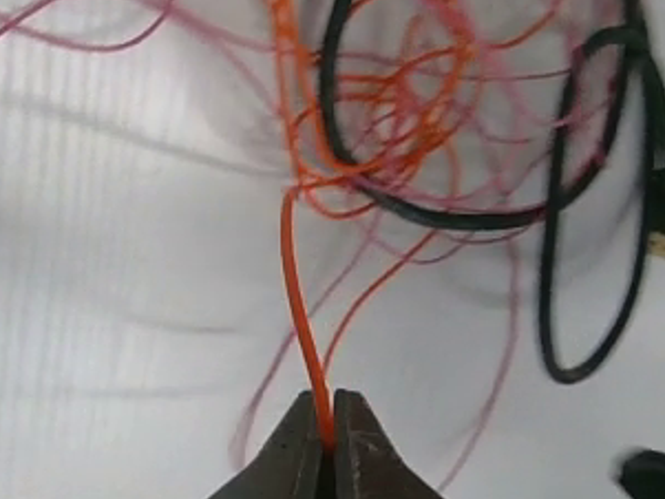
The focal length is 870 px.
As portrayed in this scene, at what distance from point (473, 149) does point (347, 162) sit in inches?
2.16

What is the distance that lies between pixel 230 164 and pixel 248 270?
0.106 feet

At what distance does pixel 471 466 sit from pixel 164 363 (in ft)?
0.45

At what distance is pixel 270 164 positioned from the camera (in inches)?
9.98

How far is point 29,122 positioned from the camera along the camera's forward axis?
21.6 centimetres

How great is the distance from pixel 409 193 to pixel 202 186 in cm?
7.1

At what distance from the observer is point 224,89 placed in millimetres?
241

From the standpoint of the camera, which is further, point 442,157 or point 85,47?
point 442,157

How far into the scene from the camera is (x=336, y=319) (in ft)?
0.92

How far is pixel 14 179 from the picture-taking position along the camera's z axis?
0.713ft

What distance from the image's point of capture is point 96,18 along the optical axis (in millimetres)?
219

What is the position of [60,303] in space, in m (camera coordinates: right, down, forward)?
(-0.072, 0.015, 0.230)

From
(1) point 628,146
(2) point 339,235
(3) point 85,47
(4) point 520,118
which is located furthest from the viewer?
(1) point 628,146

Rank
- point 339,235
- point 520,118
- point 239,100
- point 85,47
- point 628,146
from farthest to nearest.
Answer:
point 628,146, point 520,118, point 339,235, point 239,100, point 85,47

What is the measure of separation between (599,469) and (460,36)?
0.20 meters

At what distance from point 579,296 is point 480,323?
0.05 meters

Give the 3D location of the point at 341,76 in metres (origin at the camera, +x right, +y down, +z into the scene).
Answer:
(0.003, -0.050, 0.257)

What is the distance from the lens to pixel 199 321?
25.4cm

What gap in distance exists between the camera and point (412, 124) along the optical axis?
27.4 cm

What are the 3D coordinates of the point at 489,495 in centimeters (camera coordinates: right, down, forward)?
(6.2, 9.8, 33.9)

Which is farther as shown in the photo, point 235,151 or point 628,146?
point 628,146

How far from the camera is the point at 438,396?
1.019 ft

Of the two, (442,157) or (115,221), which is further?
(442,157)
